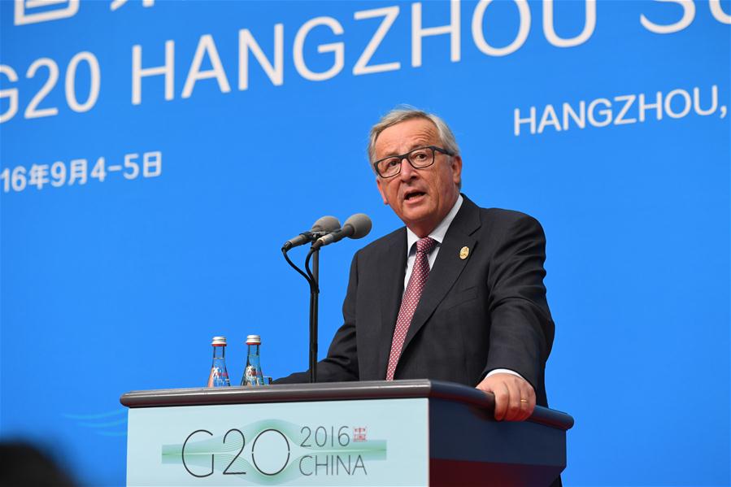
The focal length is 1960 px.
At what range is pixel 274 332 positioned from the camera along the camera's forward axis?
25.0 ft

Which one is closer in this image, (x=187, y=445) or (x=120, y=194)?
(x=187, y=445)

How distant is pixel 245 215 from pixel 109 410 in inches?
38.6

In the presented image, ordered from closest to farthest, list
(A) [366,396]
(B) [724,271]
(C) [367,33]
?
(A) [366,396] < (B) [724,271] < (C) [367,33]

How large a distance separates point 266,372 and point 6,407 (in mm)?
1527

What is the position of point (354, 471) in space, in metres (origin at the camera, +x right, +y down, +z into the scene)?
(-0.02, 0.40, 3.41)

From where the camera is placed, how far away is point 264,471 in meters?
3.52

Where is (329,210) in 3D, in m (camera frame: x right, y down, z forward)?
(-0.14, -0.13, 7.59)

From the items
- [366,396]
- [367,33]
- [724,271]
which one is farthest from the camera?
[367,33]

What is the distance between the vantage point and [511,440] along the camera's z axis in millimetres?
3879

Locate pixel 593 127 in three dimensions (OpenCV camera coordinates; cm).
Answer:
(78, -40, 675)

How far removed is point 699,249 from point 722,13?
0.80 metres

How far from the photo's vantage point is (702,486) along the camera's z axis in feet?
19.8

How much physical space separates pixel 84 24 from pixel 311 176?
1.67 m

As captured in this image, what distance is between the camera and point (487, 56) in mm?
7234

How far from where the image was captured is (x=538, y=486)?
4.18 meters

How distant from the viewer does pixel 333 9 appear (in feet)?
25.8

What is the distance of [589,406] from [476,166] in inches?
44.4

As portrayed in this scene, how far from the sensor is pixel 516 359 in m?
4.09

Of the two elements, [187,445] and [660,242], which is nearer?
[187,445]

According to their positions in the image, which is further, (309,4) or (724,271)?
(309,4)

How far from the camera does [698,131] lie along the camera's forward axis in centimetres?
644

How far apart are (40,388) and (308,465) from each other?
17.0 feet
